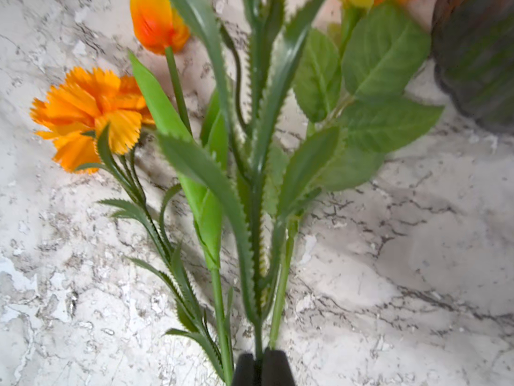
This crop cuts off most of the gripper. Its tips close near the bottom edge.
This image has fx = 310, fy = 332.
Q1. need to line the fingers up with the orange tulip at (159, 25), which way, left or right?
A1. Left.

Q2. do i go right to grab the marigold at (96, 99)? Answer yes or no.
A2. No.

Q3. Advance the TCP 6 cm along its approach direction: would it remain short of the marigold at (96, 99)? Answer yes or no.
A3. Yes.

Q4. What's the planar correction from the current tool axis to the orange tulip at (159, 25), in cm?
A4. Left 5.5 cm, then up 8.8 cm.

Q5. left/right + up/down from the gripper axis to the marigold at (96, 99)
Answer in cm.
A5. Left 8.7 cm, then up 5.5 cm.

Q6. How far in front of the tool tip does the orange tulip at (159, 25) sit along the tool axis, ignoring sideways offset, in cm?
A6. 13.6 cm.

